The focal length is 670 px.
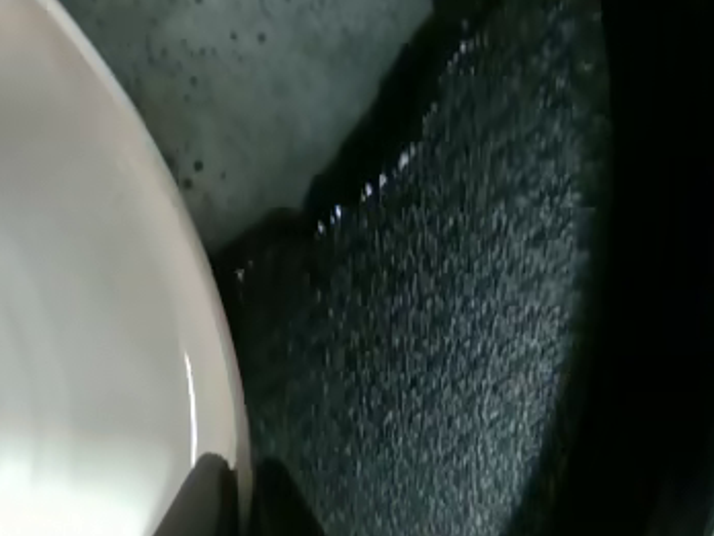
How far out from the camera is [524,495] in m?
0.12

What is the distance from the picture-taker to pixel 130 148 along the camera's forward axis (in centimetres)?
10.2

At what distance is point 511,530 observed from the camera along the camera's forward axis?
118 millimetres

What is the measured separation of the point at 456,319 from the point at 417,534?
1.56 inches

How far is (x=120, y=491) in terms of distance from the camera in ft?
0.35

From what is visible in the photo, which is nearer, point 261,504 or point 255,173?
point 261,504

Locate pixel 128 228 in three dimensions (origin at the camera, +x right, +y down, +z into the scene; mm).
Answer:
(-37, -6, 103)

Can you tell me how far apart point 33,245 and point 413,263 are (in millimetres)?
62

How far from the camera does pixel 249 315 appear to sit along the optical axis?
0.364 ft

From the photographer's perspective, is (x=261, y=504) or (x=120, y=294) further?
(x=120, y=294)

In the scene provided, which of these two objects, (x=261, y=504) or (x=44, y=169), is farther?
(x=44, y=169)

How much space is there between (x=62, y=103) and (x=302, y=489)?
0.08 meters

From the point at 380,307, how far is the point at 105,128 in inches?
2.09

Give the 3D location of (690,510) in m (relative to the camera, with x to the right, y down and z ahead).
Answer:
(0.045, 0.033, 0.101)

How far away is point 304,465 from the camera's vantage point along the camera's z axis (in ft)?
0.39

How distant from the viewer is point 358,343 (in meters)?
0.11

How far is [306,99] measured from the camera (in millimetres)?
103

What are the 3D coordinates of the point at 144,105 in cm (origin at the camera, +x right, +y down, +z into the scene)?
(-3.4, -2.6, 10.2)

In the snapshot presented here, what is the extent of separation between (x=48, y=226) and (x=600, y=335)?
8.7 centimetres

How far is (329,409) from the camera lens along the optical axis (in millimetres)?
115

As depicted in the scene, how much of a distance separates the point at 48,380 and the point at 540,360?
0.264 feet
